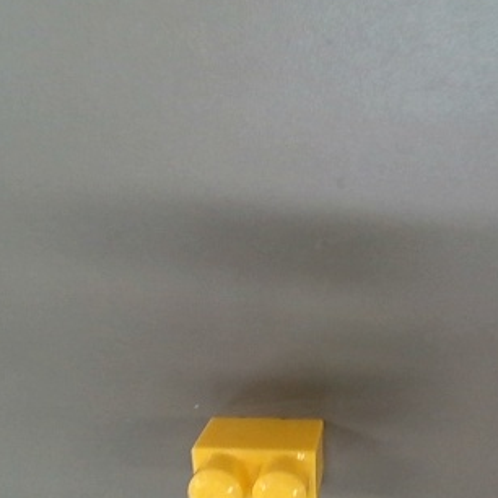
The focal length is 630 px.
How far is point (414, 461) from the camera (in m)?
0.341
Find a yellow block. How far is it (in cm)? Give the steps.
Pixel: (264, 463)
Edge pixels: (193, 467), (321, 470)
Apparent size = sqrt((321 - 193)^2 + (470 - 467)^2) = 128 px
Actual size: about 6.3 cm
Depth = focal length * actual size / apparent size = 630 * 6.3 / 128 = 31.0 cm
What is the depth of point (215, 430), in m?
0.332
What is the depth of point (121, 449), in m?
0.353
